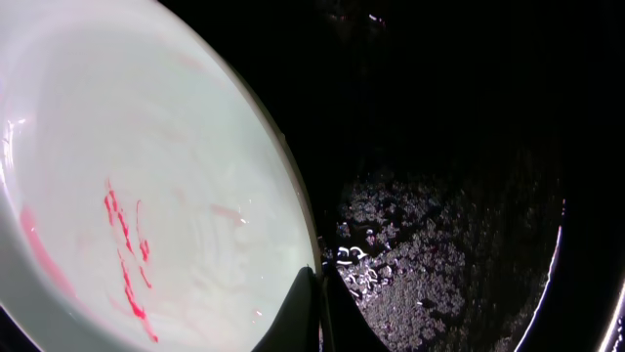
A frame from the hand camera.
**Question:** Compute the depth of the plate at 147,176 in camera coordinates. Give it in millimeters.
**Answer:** 131 mm

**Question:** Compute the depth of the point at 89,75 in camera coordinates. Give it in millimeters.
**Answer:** 124 mm

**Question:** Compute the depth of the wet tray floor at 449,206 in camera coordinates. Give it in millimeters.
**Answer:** 118 mm

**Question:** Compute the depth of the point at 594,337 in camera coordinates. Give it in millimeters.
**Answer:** 119 mm

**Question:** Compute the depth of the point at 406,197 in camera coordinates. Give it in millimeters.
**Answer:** 120 mm

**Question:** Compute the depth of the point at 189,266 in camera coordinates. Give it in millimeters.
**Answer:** 139 mm

